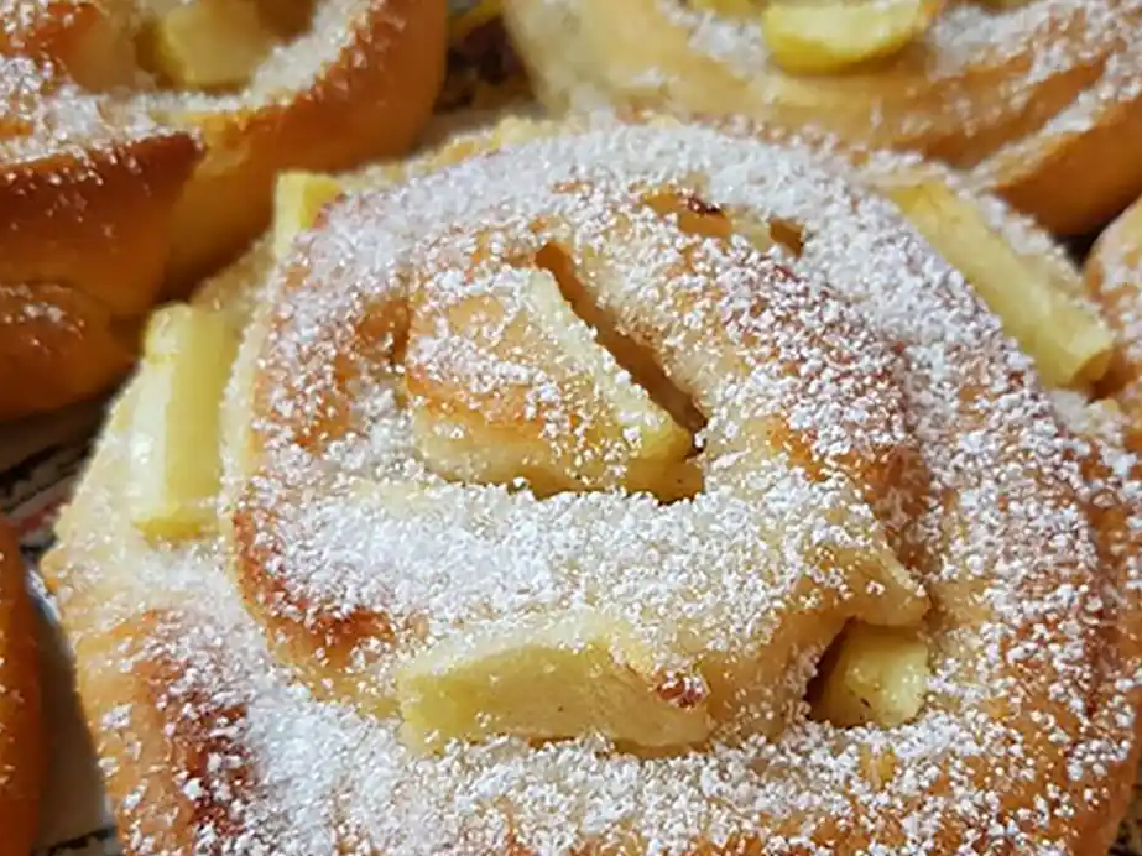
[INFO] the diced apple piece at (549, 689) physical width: 10 mm
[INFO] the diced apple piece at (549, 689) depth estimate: 221 mm
